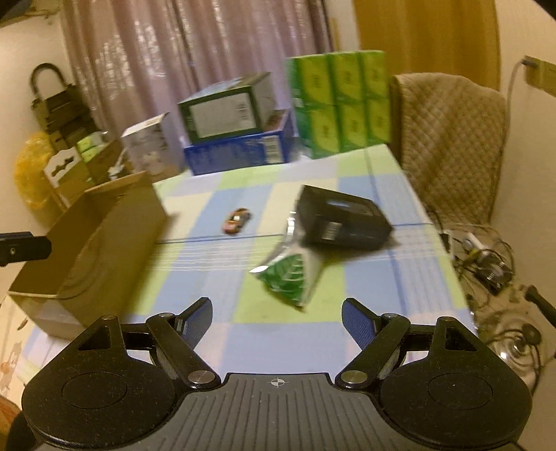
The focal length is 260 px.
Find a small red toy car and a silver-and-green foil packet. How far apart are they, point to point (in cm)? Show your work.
Small red toy car: at (237, 220), depth ≈ 47.5 cm
Silver-and-green foil packet: at (292, 274), depth ≈ 33.9 cm
Offset across the image ≈ 12.4 cm
Depth offset = 47.5 - 33.9 = 13.6 cm
Straight-line distance = √(offset across the image² + depth offset²) = √(12.4² + 13.6²) = 18.4 cm
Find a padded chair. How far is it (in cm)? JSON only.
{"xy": [451, 146], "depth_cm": 64.1}
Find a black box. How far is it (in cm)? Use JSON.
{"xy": [342, 219], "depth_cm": 32.8}
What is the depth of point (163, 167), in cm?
70.9
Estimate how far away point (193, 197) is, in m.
0.613
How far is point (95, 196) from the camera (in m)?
0.516
